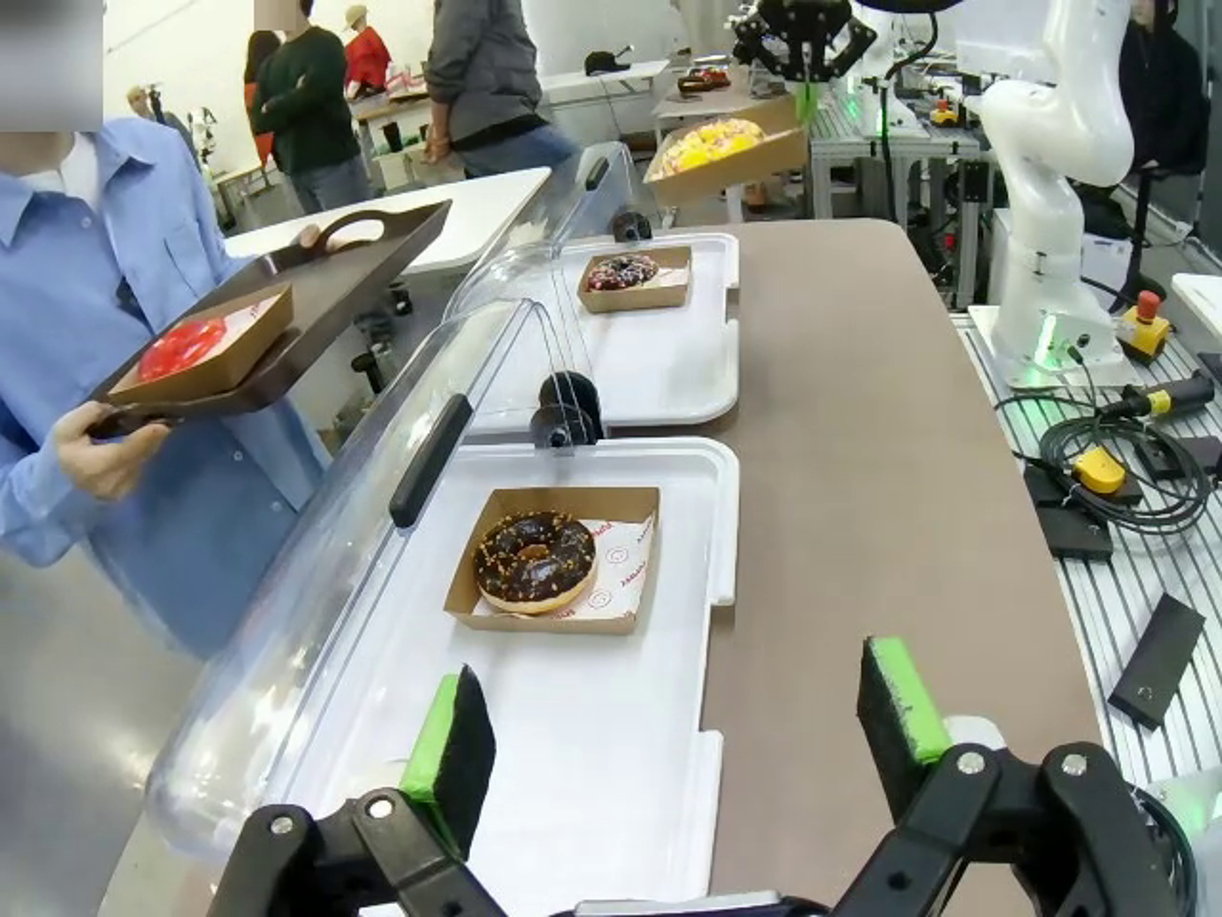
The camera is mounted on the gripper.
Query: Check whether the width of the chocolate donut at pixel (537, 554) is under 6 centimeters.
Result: no
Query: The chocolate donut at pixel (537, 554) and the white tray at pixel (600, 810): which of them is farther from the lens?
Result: the chocolate donut
